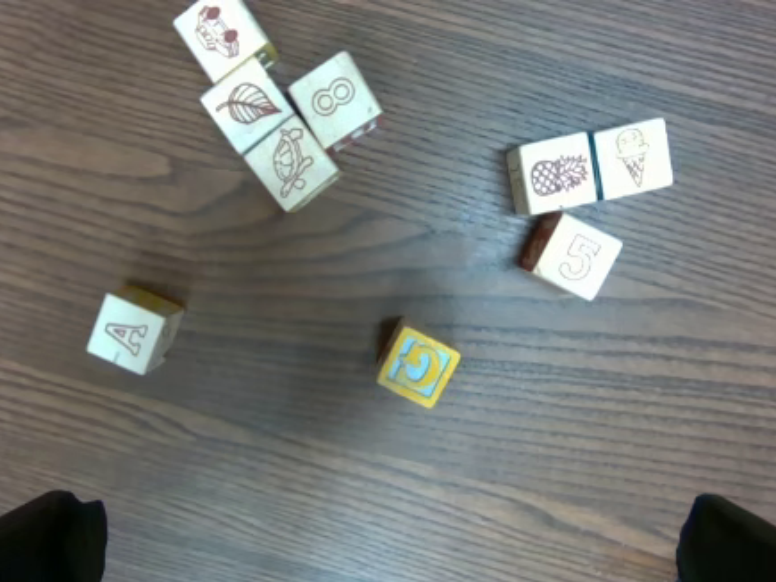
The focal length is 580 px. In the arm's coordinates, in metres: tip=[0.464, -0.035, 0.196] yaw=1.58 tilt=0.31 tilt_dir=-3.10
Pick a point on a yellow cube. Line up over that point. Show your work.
Yellow cube: at (421, 359)
Spot straight below the gripper: (371, 331)
Offset right in the picture: about 0.024 m
Offset up in the picture: about -0.008 m
Picture right, in the arm's axes = (cos(yaw), sin(yaw)) = (cos(1.58), sin(1.58)) = (-0.009, 1.000)
Picture up, in the arm's axes = (-sin(yaw), cos(yaw)) = (-1.000, -0.009)
Move = offset right * picture right + offset up * picture up = 0.024 * (-0.009, 1.000) + (-0.008) * (-1.000, -0.009) = (0.008, 0.024) m
New position = tip + move = (0.464, -0.035) + (0.008, 0.024) = (0.472, -0.011) m
Length of the move = sqrt(0.008^2 + 0.024^2) = 0.025 m
Lined up before the move (within 0.02 m)? 0.025 >= 0.02, so no
